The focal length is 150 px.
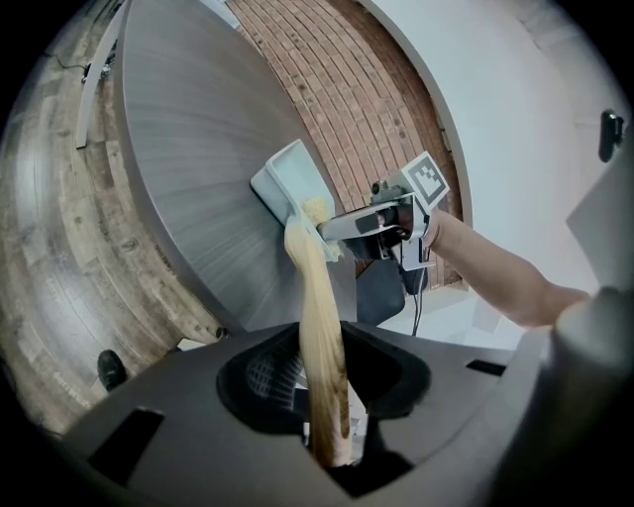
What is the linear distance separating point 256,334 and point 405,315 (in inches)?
45.70

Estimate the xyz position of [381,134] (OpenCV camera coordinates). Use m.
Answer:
(0.314, -0.587, 0.604)

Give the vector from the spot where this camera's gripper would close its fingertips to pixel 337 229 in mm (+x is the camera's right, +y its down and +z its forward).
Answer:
(14, -80, 68)

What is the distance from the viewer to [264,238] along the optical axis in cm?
14.3

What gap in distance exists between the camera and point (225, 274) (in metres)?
0.09

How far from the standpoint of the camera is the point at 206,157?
93 millimetres

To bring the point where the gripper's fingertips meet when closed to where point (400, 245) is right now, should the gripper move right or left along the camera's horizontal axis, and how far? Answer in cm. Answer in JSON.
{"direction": "right", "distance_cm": 10.6}

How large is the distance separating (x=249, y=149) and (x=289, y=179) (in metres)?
0.09

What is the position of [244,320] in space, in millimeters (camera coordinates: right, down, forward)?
(-53, 49, 93)

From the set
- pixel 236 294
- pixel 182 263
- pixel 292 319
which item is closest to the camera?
pixel 182 263

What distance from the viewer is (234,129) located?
132 millimetres

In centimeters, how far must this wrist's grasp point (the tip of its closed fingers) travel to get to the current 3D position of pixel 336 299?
16.4

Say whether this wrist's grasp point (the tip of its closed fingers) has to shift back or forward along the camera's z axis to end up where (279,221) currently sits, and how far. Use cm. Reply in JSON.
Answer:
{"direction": "forward", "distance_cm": 6.9}

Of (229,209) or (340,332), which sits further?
(229,209)

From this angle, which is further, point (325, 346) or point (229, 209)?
point (229, 209)

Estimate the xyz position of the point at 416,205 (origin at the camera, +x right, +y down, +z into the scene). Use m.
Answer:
(0.118, -0.055, 0.158)

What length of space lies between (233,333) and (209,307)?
28mm

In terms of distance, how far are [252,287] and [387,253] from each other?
7.58 inches

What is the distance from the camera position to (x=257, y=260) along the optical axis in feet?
0.41

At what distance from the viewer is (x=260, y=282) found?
0.12m

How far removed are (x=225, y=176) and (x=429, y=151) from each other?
935mm

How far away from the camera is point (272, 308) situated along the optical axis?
12.2cm

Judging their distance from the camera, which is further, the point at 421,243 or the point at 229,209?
the point at 421,243

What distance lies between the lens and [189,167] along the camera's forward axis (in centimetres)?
7.8

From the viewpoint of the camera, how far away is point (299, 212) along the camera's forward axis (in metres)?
0.15

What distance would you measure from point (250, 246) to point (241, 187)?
0.198 feet

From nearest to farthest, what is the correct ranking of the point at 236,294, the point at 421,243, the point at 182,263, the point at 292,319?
1. the point at 182,263
2. the point at 236,294
3. the point at 292,319
4. the point at 421,243
